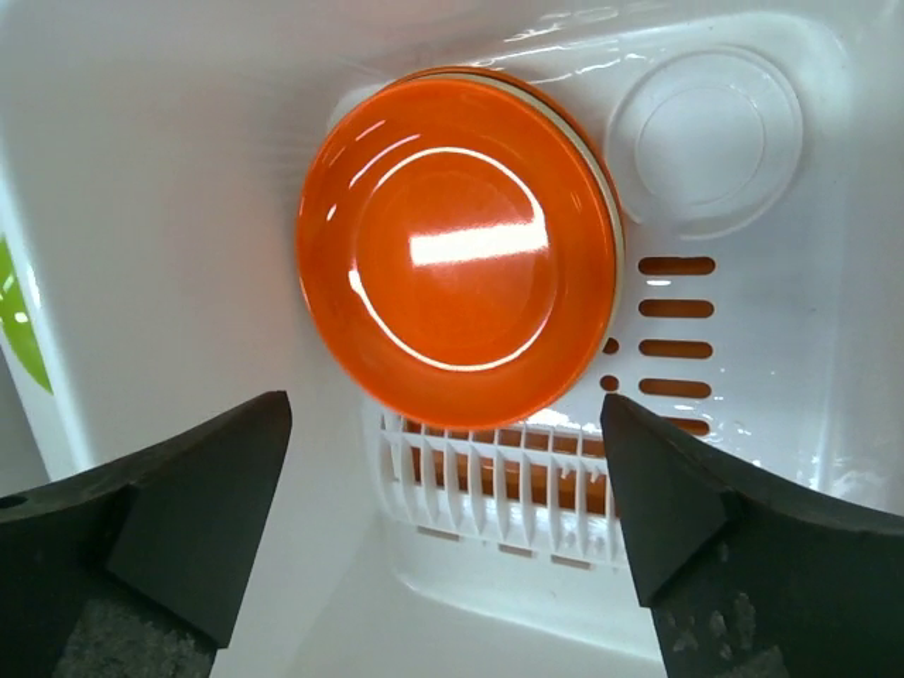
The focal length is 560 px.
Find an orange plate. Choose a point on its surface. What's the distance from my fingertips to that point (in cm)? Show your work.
Where the fingertips would meet: at (442, 406), depth: about 14.9 cm
Orange plate: at (459, 257), depth: about 23.6 cm
Forward = object depth - fingertip depth = 23.6 - 14.9 = 8.7 cm
Right of the fingertips: about 0.4 cm
Down from the fingertips: about -5.2 cm
Total distance = sqrt(forward^2 + right^2 + down^2) = sqrt(8.7^2 + 0.4^2 + (-5.2)^2) = 10.1 cm
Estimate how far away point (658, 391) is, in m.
0.249
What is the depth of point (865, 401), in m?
0.215
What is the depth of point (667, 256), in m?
0.231
